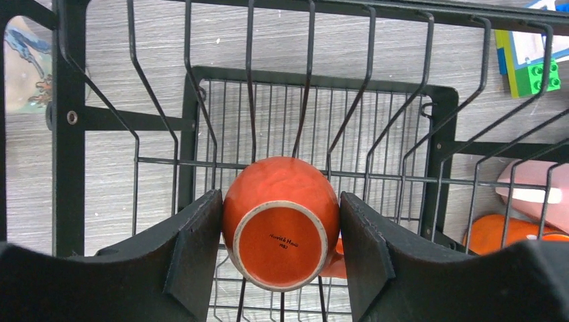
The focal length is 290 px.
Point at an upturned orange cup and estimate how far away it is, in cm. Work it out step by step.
Pixel: (278, 194)
Edges: (274, 157), (288, 290)
Apparent span = √((288 − 274)² + (290 − 157)²) = 134 px
True span ≈ 5.9 cm
Depth = focal length × true span / apparent span = 290 × 5.9 / 134 = 12.8 cm
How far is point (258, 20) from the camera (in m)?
0.349
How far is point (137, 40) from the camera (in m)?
0.348
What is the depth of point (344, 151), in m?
0.361
